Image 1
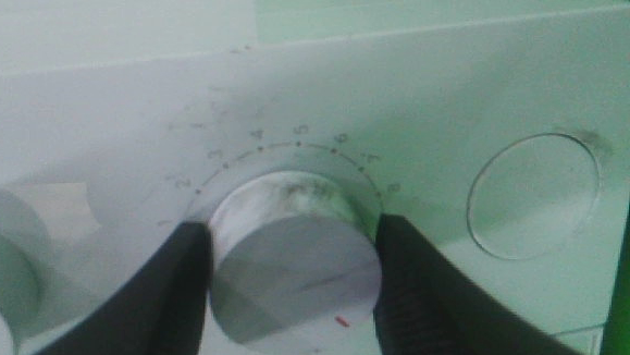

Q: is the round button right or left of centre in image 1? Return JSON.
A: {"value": "right"}
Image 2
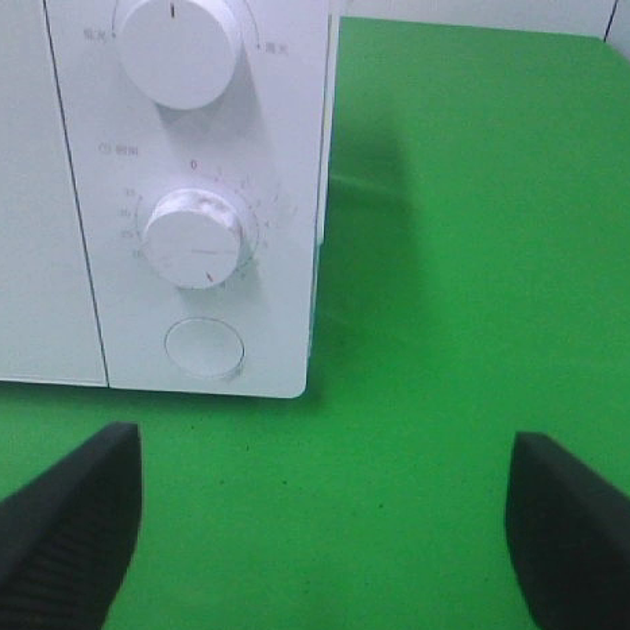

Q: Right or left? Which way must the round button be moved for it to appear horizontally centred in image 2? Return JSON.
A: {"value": "right"}
